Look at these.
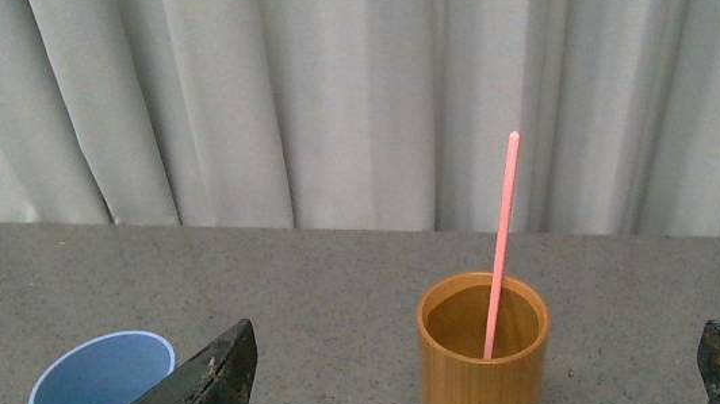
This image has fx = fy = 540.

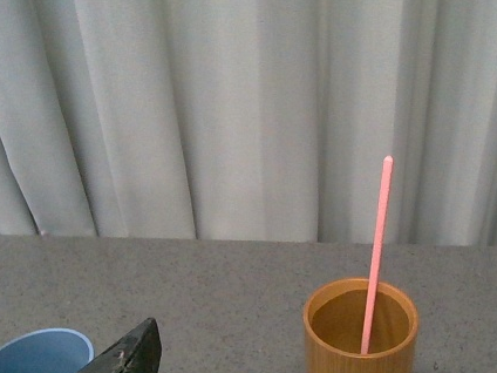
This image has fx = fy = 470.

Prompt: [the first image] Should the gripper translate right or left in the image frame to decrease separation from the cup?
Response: Right

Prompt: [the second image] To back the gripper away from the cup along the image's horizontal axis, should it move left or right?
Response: Right

